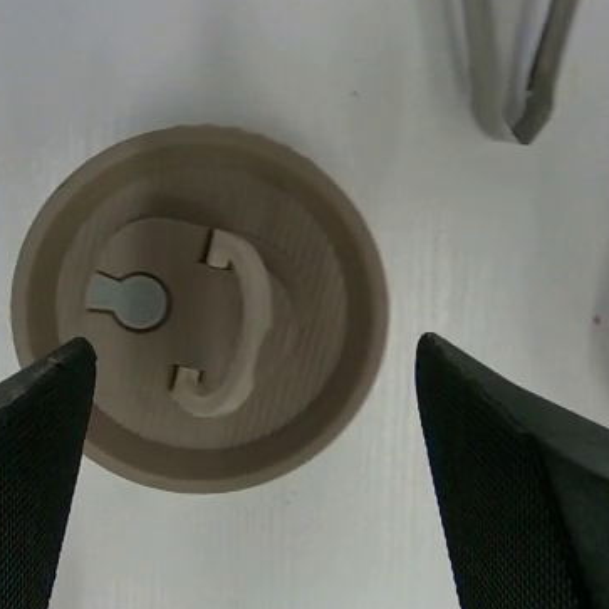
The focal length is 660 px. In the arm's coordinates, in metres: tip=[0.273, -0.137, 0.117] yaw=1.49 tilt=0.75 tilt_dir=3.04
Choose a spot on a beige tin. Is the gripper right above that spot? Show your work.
Beige tin: pixel (200, 307)
Where the gripper would land: (248, 306)
Offset right in the picture ~ -0.014 m
Offset up in the picture ~ 0.000 m
Picture right, in the arm's axes = (cos(yaw), sin(yaw)) = (cos(1.49), sin(1.49)) = (0.081, 0.997)
Picture up, in the arm's axes = (-sin(yaw), cos(yaw)) = (-0.997, 0.081)
Move = offset right * picture right + offset up * picture up = -0.014 * (0.081, 0.997) + 0.000 * (-0.997, 0.081) = (-0.001, -0.014) m
Goal = tip + move = (0.273, -0.137) + (-0.001, -0.014) = (0.272, -0.151) m
Distance to move = sqrt((-0.001)**2 + (-0.014)**2) = 0.014 m
Lined up (within 0.02 m)? 0.014 < 0.02, so yes
